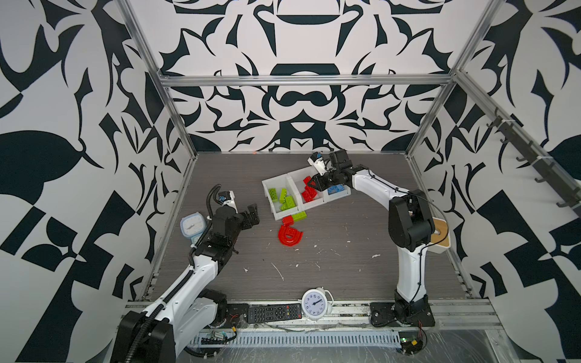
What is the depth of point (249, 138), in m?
1.205
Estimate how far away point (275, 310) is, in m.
0.754
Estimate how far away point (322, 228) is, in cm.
96.1
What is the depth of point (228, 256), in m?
0.626
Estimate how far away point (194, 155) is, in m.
1.265
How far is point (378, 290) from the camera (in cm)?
81.5
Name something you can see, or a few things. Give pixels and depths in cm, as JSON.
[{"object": "lone green lego brick", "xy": [272, 191], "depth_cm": 104.4}, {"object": "black remote control", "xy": [256, 313], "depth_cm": 74.2}, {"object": "white analog clock", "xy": [316, 303], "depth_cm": 75.6}]
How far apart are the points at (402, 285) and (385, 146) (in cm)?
80.4
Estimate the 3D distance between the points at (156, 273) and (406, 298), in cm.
86.0
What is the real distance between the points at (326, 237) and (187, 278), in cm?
57.2
